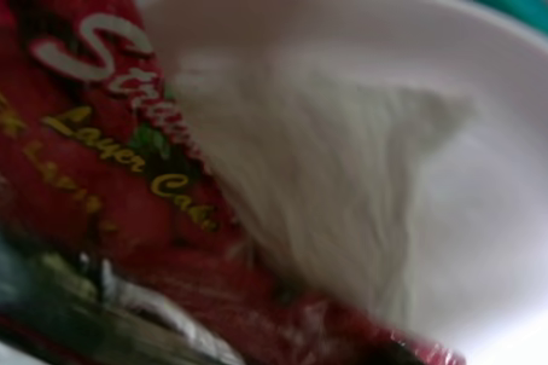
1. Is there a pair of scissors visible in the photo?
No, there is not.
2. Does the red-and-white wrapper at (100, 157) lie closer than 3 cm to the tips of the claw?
No
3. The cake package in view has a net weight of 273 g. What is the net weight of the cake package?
The net weight of the cake package is 273 g.
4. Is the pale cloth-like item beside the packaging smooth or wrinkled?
The pale cloth-like item is wrinkled.
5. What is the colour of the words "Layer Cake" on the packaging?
The words "Layer Cake" are yellow.
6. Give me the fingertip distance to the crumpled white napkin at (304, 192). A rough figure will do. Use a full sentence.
The crumpled white napkin at (304, 192) is located 4 cm from the end effector's fingertips.
